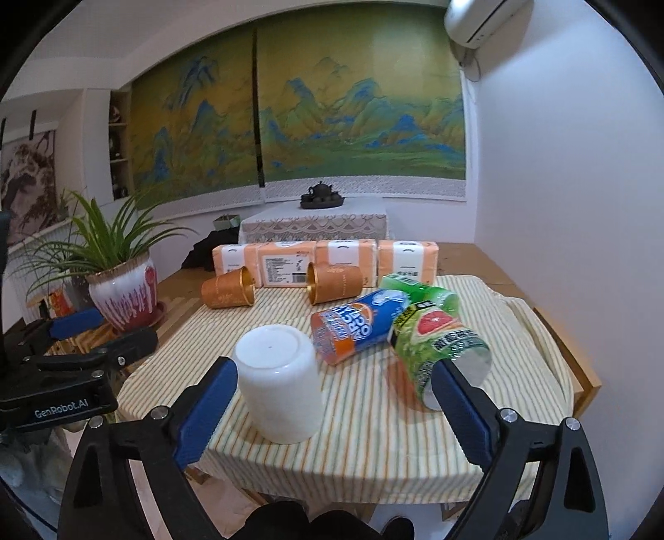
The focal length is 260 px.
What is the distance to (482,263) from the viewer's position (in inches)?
54.21

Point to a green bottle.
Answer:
(436,345)

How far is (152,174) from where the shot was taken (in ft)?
5.893

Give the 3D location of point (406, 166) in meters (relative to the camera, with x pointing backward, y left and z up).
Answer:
(-1.576, -0.501, 0.832)

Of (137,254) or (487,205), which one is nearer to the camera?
(137,254)

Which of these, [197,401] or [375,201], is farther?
[375,201]

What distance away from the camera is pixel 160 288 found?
130.6 cm

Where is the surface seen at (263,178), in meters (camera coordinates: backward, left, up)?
(-1.739, 0.521, 0.811)

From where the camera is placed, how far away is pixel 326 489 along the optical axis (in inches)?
7.40

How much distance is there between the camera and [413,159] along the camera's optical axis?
60.86 inches

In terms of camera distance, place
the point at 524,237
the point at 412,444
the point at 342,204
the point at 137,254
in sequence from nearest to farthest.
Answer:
the point at 412,444
the point at 137,254
the point at 524,237
the point at 342,204

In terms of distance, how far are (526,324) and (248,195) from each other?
1.920 meters

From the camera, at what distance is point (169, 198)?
188.6 cm

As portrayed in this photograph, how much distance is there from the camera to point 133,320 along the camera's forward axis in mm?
383

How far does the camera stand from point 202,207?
6.209 feet

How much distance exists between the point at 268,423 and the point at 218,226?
1955 millimetres

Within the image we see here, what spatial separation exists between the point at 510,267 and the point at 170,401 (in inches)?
59.98

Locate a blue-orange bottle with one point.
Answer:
(359,326)

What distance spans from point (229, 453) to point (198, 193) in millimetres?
2162
